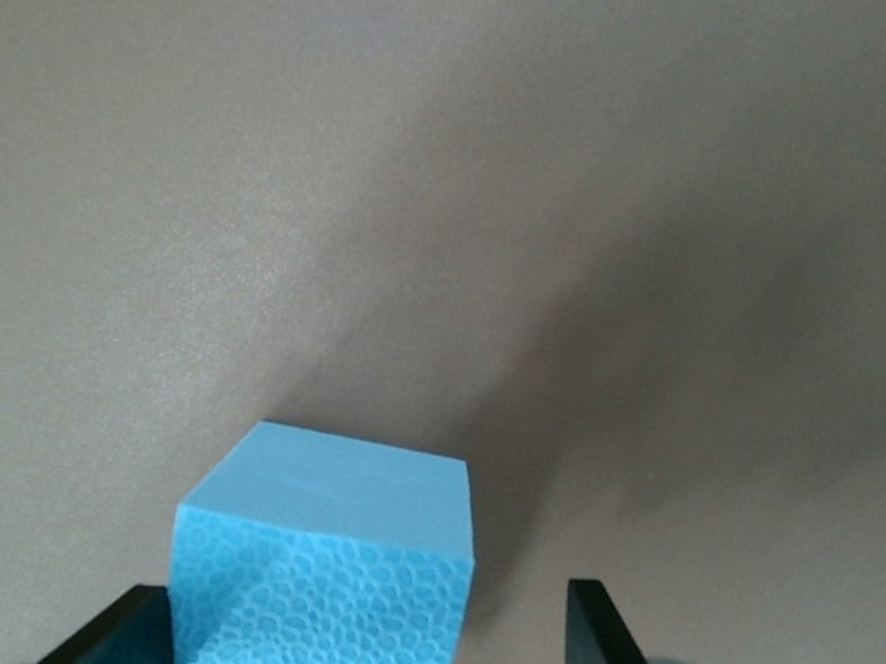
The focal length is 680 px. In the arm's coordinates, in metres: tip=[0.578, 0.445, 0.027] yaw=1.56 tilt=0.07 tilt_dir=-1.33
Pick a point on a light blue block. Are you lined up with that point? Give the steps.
Light blue block: pixel (322, 568)
Where the gripper would land: (374, 591)
Gap right in the image ≈ -0.006 m
Gap up in the image ≈ 0.019 m
Image right, in the arm's axes = (cos(yaw), sin(yaw)) = (cos(1.56), sin(1.56)) = (0.011, 1.000)
Image up, in the arm's axes = (-sin(yaw), cos(yaw)) = (-1.000, 0.011)
Move = gap right · image right + gap up · image up = -0.006 · (0.011, 1.000) + 0.019 · (-1.000, 0.011) = (-0.019, -0.006) m
Goal = tip + move = (0.578, 0.445) + (-0.019, -0.006) = (0.559, 0.439) m
Length of the move = √((-0.019)² + (-0.006)²) = 0.01992 m
Lined up (within 0.02 m)? 0.01992 < 0.02, so yes
